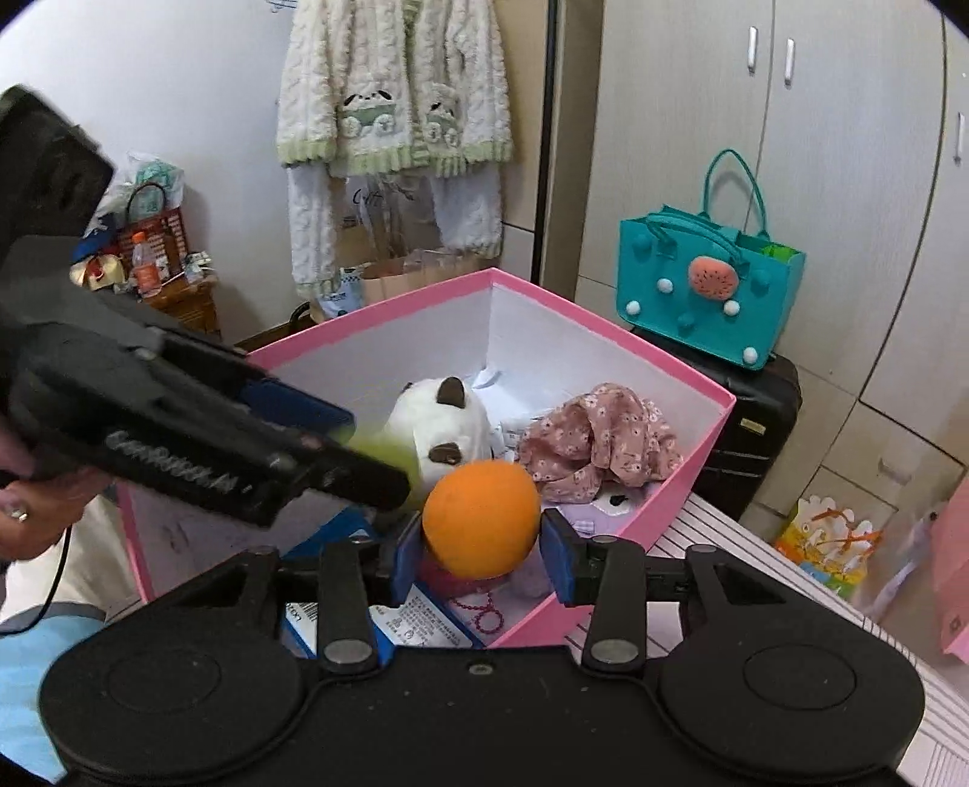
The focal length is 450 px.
[request] Seen through the front of a slide of this image, which side holds the black suitcase seen at (762, 422), right or left? Return JSON.
[reply] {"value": "right"}
[request] If the image were rotated a full 360 degrees, which side would the black suitcase seen at (762, 422) be on, right or left? Return JSON.
[reply] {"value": "right"}
